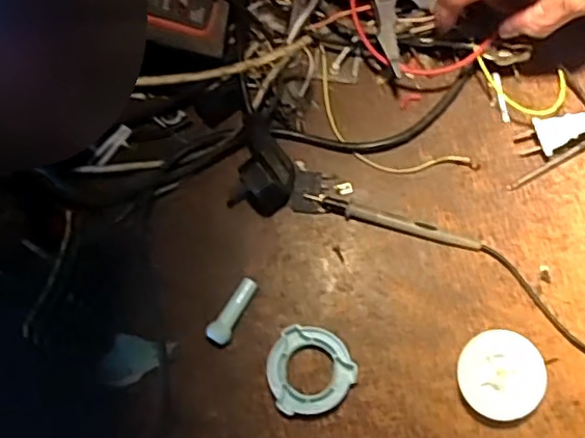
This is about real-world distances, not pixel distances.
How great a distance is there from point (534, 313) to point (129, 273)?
277 mm

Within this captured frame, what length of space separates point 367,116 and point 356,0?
3.23 inches

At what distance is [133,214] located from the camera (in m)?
0.45

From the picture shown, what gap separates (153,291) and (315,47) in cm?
21.0

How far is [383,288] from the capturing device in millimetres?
428

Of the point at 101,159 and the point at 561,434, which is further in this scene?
the point at 101,159

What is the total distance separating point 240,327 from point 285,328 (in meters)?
0.03

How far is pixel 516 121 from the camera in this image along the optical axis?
1.464 feet

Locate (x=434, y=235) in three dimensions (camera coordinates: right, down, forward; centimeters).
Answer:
(9.8, 1.1, 43.0)

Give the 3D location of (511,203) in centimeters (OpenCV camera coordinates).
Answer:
(15.4, -1.1, 43.6)

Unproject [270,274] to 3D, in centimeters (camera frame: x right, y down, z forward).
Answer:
(-1.5, 3.8, 43.5)

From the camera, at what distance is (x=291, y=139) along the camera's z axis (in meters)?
0.46

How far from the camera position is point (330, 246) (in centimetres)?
43.8

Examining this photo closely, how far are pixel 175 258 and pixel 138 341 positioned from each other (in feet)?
0.20

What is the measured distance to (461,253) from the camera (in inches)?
16.89

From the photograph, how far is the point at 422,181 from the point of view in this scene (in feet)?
1.46

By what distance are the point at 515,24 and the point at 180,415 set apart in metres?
0.33

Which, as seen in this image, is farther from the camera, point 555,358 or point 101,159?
point 101,159

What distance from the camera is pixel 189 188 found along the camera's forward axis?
451mm

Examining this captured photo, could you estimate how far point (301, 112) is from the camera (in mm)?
459
